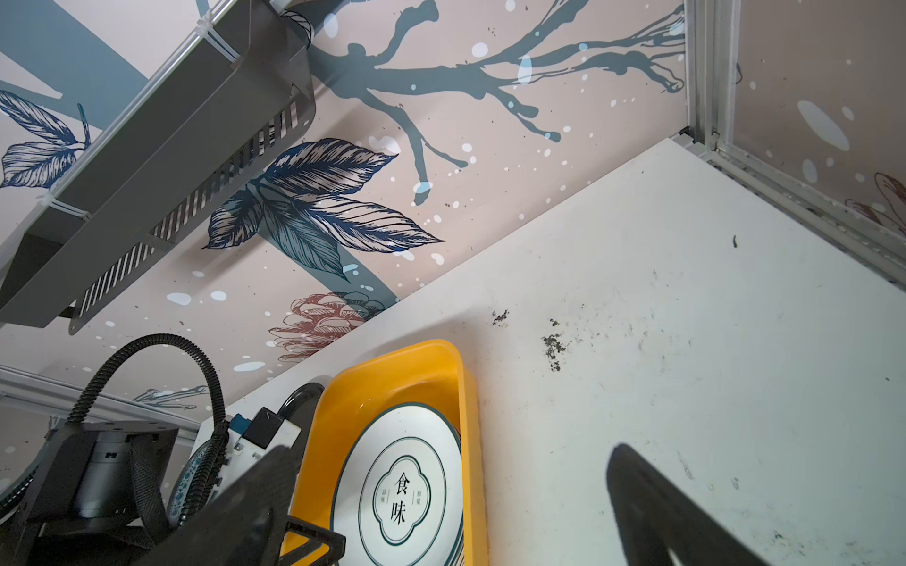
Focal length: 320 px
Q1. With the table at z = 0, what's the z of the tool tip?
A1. 29 centimeters

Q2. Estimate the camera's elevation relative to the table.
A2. 38 centimeters

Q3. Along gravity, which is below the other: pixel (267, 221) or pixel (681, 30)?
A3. pixel (681, 30)

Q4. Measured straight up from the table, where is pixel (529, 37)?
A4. 22 centimeters

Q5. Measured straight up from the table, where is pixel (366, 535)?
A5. 4 centimeters

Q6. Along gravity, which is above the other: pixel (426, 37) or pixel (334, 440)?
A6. pixel (426, 37)

